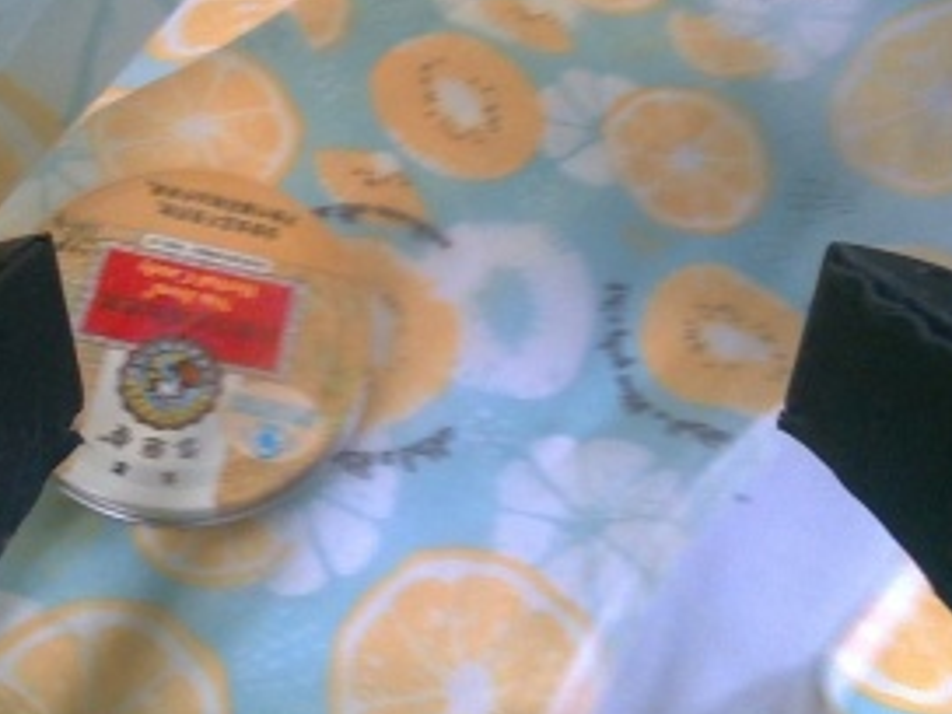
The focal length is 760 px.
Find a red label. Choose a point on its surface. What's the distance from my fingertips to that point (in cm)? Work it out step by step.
Where the fingertips would meet: pixel (414, 306), depth ≈ 10.8 cm
Red label: pixel (162, 299), depth ≈ 14.2 cm
Forward = object depth − fingertip depth = 14.2 − 10.8 = 3.4 cm
Right of the fingertips ≈ -4.6 cm
Down from the fingertips ≈ -0.3 cm
Total distance = √(forward² + right² + down²) = √(3.4² + (-4.6)² + (-0.3)²) = 5.7 cm
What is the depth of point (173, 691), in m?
0.136
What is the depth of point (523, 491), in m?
0.164
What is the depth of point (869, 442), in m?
0.071
